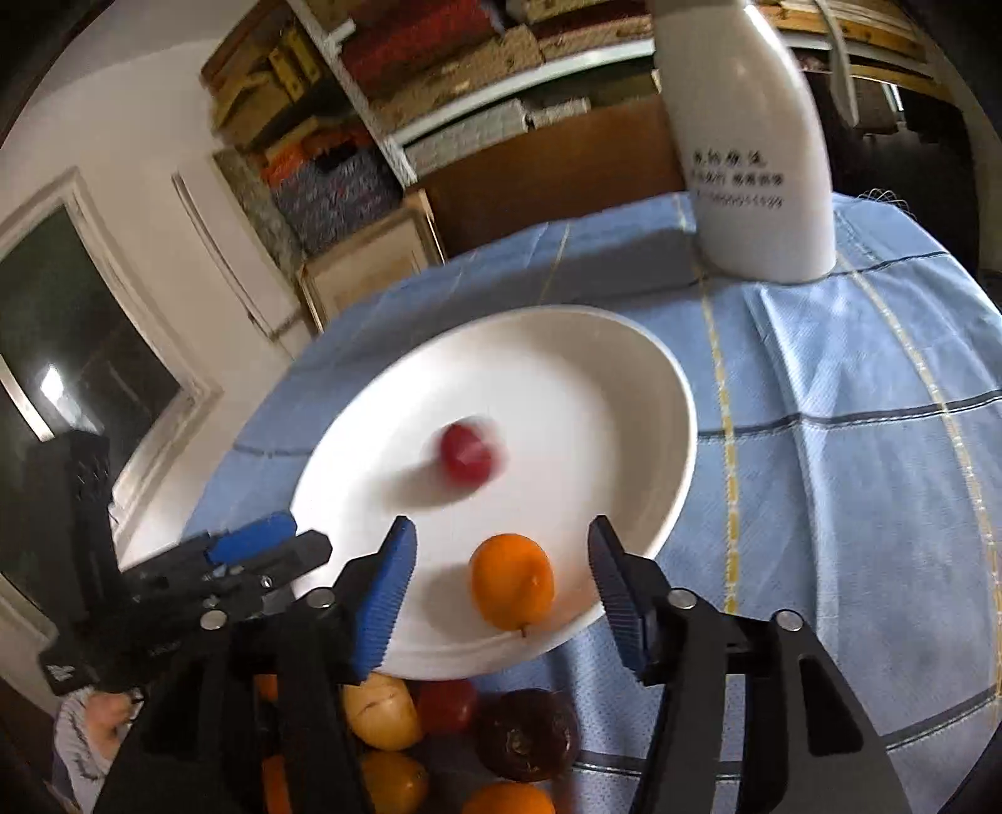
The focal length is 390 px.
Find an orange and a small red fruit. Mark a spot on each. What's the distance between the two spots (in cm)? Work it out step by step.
Orange: pixel (509, 569), depth ≈ 14.1 cm
Small red fruit: pixel (464, 453), depth ≈ 21.1 cm
Offset in the image plane ≈ 4.6 cm
Depth offset = 21.1 − 14.1 = 7.0 cm
Straight-line distance = √(offset in the image plane² + depth offset²) = √(4.6² + 7.0²) = 8.4 cm
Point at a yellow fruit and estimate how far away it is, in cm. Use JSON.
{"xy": [381, 710], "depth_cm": 11.9}
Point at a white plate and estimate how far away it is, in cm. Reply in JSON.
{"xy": [586, 399], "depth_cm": 23.5}
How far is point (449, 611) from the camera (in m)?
0.171
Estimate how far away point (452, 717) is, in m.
0.121
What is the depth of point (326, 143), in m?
1.126
